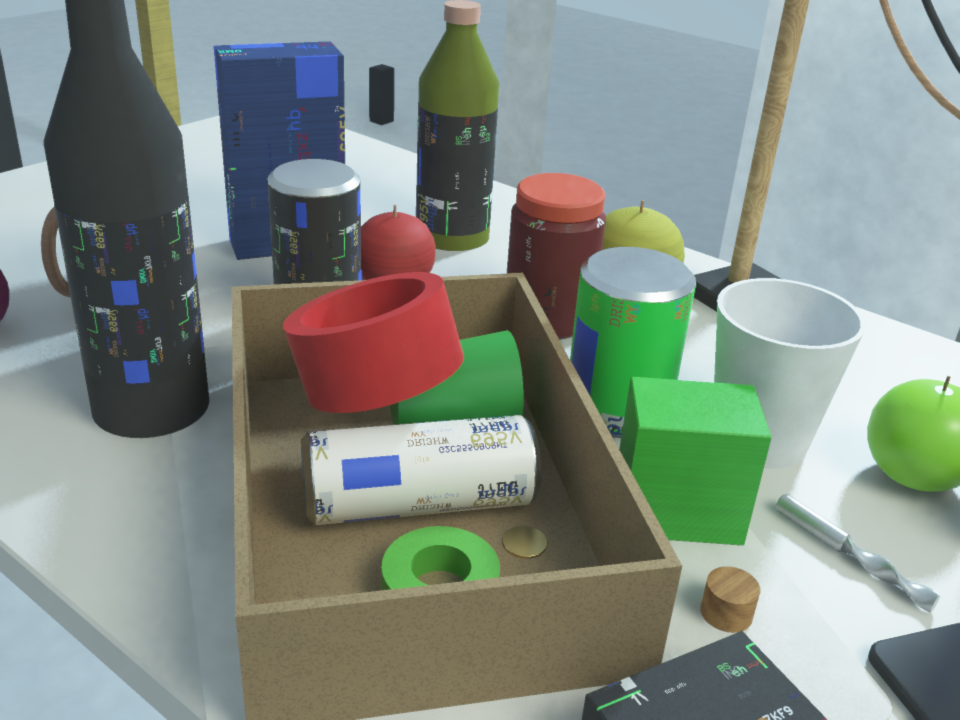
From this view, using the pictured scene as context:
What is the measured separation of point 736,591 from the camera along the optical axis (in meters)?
0.527

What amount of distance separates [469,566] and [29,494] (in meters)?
0.269

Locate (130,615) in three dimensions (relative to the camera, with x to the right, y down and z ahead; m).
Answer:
(-0.180, 0.132, 0.519)

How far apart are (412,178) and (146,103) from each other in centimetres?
51.2

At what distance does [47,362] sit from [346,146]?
0.501m

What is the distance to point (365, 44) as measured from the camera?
4656mm

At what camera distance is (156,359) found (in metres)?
0.621

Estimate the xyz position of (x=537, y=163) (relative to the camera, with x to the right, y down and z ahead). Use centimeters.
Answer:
(17.0, -58.2, 298.1)

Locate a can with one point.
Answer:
(315, 222)

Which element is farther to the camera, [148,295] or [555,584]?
[148,295]

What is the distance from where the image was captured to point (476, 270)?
0.880 meters

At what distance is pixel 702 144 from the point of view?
12.187 feet

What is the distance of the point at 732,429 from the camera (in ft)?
1.808

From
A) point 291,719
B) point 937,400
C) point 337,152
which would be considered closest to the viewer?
point 291,719

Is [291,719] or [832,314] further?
[832,314]

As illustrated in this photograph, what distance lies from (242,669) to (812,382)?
0.371m

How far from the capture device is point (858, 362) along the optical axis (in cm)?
78.0

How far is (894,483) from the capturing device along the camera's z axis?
65.1 cm
